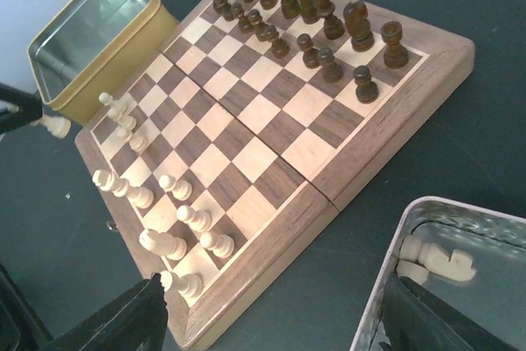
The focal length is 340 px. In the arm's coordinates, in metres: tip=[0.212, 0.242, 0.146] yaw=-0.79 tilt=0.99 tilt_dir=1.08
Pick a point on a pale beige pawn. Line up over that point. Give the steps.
Pale beige pawn: pixel (179, 188)
Where the gripper would land: (366, 325)
Error right in the image ≈ -0.128 m
Error up in the image ≈ 0.101 m
Image right, in the arm's axes = (cos(yaw), sin(yaw)) = (cos(-0.79), sin(-0.79)) = (0.704, -0.710)
Image up, in the arm's axes = (-sin(yaw), cos(yaw)) = (0.710, 0.704)
Move = error right · image right + error up · image up = -0.128 · (0.704, -0.710) + 0.101 · (0.710, 0.704) = (-0.018, 0.162) m
Goal = tip + move = (0.212, 0.242) + (-0.018, 0.162) = (0.194, 0.404) m
Distance to move = √((-0.018)² + 0.162²) = 0.163 m
Lined up before the move (within 0.02 m)? 0.163 ≥ 0.02, so no
